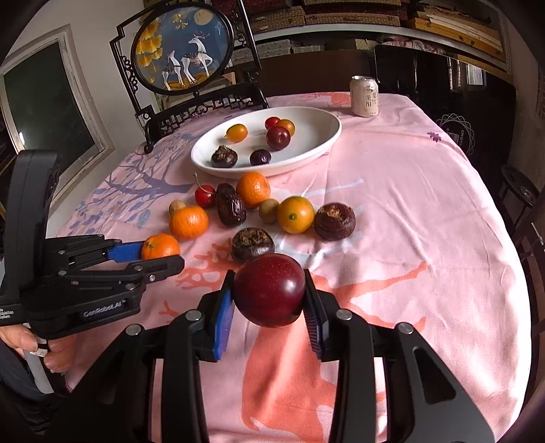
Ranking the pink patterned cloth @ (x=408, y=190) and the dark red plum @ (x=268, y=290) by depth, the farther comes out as the pink patterned cloth.
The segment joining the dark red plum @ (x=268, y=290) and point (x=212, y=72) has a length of 615 mm.
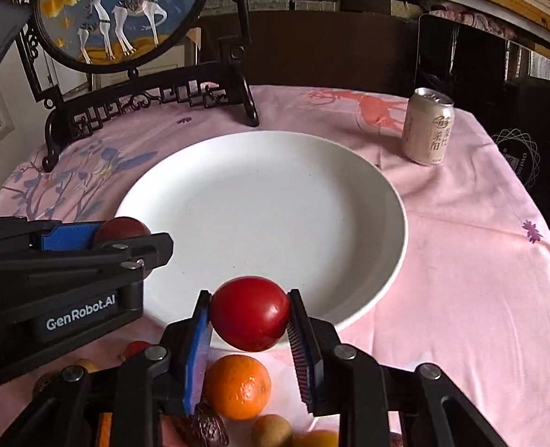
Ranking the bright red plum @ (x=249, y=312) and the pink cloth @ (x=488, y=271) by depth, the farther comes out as the pink cloth.
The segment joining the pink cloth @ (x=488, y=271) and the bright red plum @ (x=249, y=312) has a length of 237 mm.
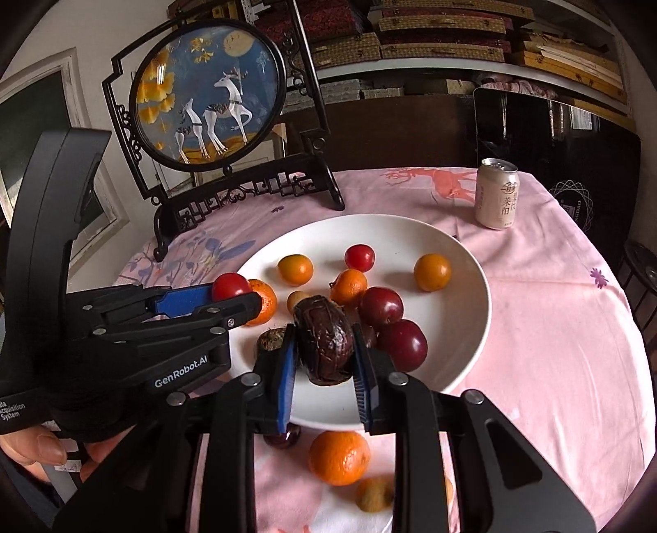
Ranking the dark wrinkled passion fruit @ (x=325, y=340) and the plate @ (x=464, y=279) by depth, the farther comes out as the plate.
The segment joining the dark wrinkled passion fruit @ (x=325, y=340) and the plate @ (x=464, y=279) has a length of 176 mm.
